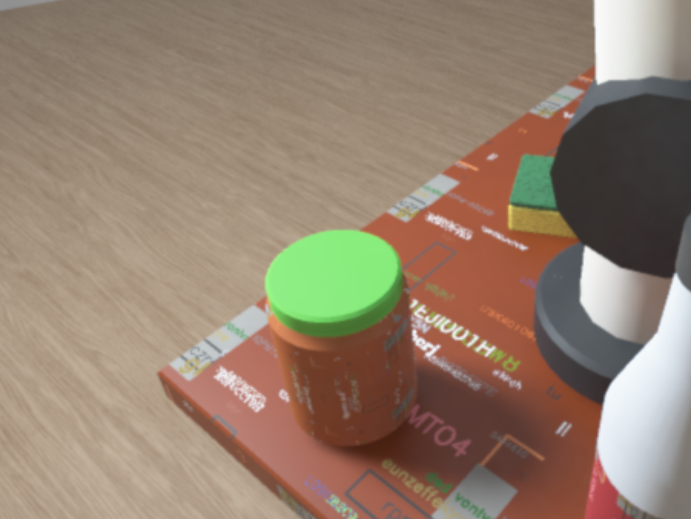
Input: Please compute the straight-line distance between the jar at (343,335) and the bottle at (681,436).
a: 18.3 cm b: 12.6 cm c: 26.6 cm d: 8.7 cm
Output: a
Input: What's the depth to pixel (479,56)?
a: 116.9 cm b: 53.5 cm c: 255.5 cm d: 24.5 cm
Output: c
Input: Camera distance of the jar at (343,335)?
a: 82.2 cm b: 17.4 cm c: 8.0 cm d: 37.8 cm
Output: d
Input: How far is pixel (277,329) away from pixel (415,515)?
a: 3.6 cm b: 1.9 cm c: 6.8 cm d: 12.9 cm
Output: d
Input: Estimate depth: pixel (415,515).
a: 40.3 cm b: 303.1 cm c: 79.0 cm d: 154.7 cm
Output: a
